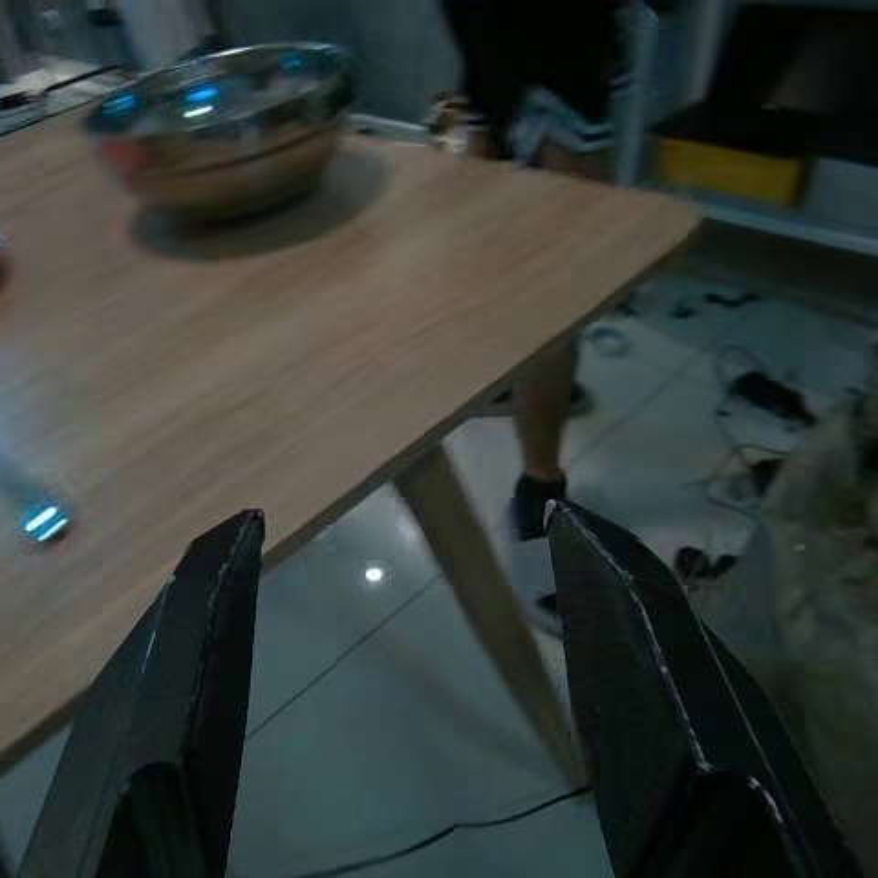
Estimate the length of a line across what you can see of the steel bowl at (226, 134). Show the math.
Actual size ≈ 15.7 cm
Endpoints: (110, 169), (352, 98)
Apparent size = sqrt((352 - 110)^2 + (169 - 98)^2) = 252 px
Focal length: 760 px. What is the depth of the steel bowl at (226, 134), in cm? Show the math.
Depth = focal length * actual size / apparent size = 760 * 15.7 / 252 = 47.3 cm
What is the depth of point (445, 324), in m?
0.369
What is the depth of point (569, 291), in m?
0.370
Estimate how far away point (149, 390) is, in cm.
37.8
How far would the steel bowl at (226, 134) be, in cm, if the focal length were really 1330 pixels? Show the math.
Depth = focal length * actual size / apparent size = 1330 * 15.7 / 252 = 82.9 cm
